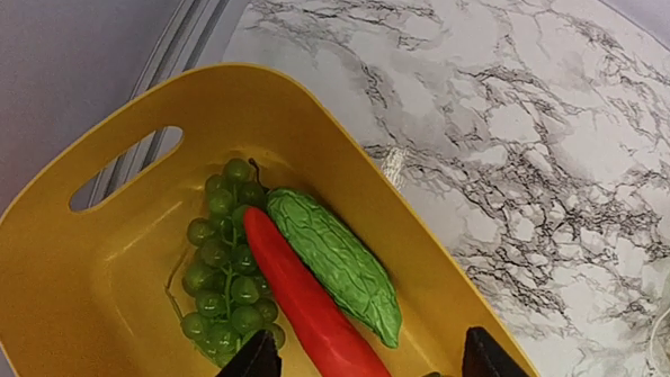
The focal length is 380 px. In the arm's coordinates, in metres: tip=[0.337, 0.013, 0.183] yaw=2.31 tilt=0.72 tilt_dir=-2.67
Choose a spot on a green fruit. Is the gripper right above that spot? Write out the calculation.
Green fruit: pixel (349, 271)
Going straight down, the gripper lands at: (321, 291)
Offset right in the image ≈ 0.017 m
Offset up in the image ≈ 0.013 m
Image right, in the arm's axes = (cos(yaw), sin(yaw)) = (cos(2.31), sin(2.31)) = (-0.674, 0.739)
Image up, in the arm's axes = (-sin(yaw), cos(yaw)) = (-0.739, -0.674)
Move = offset right · image right + offset up · image up = 0.017 · (-0.674, 0.739) + 0.013 · (-0.739, -0.674) = (-0.021, 0.004) m
Goal = tip + move = (0.337, 0.013) + (-0.021, 0.004) = (0.316, 0.017) m
Length of the move = √((-0.021)² + 0.004²) = 0.021 m
Lined up (within 0.02 m)? 0.021 ≥ 0.02, so no
